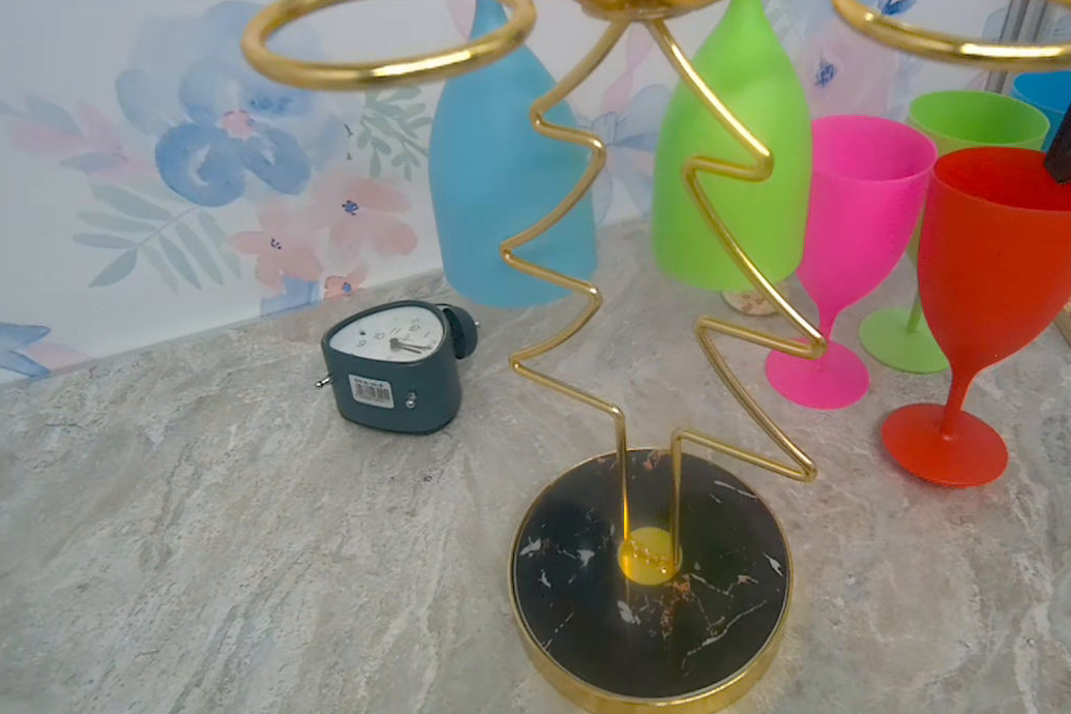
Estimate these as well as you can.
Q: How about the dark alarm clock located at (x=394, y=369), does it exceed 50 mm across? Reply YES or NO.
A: YES.
